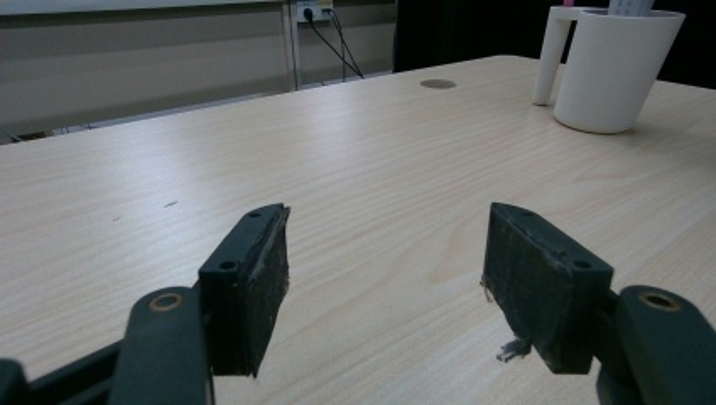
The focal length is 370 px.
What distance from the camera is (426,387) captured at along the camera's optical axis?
136 millimetres

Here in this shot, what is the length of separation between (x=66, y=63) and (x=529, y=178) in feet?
4.988

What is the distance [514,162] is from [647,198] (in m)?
0.090

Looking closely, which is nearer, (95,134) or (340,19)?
(95,134)

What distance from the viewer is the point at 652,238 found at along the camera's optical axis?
0.693 ft

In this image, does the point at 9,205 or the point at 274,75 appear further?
the point at 274,75

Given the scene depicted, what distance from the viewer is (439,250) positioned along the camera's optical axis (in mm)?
203

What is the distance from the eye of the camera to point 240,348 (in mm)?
70

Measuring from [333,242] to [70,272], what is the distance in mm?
137

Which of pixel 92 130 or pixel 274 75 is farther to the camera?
pixel 274 75

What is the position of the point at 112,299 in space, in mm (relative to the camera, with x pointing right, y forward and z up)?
(-116, 172, -46)

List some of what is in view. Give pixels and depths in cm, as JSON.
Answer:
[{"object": "white cup", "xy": [612, 71], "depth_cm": 30.5}]

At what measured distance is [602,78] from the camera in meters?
0.311

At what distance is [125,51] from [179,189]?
4.419 feet

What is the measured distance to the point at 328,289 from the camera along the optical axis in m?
0.177

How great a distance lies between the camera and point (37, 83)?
1201mm

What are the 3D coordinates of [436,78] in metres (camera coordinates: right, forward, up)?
(0.111, 0.520, 0.178)

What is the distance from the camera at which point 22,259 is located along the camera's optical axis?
196 mm
